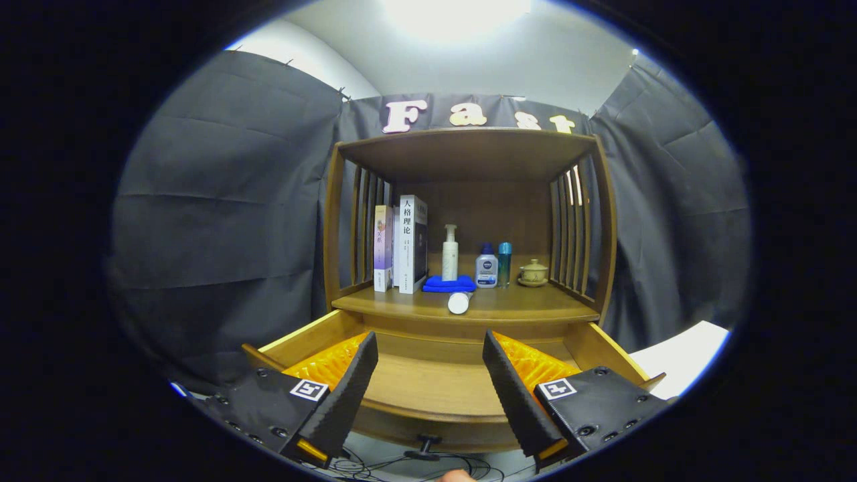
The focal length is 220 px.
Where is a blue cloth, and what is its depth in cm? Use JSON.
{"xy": [436, 285], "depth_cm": 55.6}
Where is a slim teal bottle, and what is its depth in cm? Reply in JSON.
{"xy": [504, 258], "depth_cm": 59.3}
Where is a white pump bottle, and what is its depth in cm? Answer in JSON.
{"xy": [450, 246], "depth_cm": 61.6}
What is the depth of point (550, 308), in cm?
38.5
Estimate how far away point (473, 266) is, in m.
0.708
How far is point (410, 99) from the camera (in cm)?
137.5
